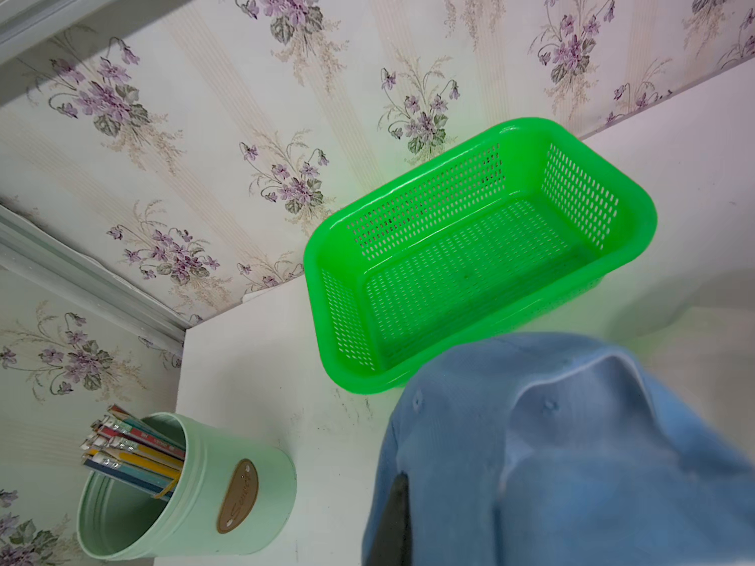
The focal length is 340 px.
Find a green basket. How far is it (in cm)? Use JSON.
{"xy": [501, 229], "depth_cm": 49.9}
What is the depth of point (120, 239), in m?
0.498
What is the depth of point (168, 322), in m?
0.596
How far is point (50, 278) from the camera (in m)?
0.455
